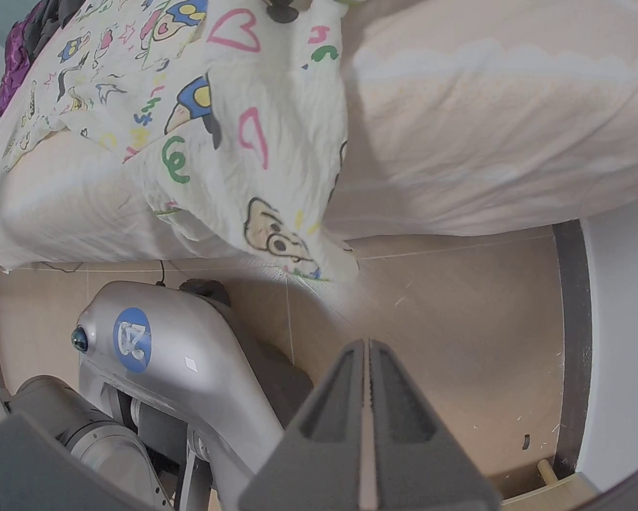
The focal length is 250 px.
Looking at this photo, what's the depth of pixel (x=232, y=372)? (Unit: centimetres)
31.9 centimetres

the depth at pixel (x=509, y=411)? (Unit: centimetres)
40.7 centimetres

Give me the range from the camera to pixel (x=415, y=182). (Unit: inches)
5.3 inches

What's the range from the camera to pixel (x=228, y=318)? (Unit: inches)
13.8 inches

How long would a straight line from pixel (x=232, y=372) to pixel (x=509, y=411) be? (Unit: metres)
0.549 metres

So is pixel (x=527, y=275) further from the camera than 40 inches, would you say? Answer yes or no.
no

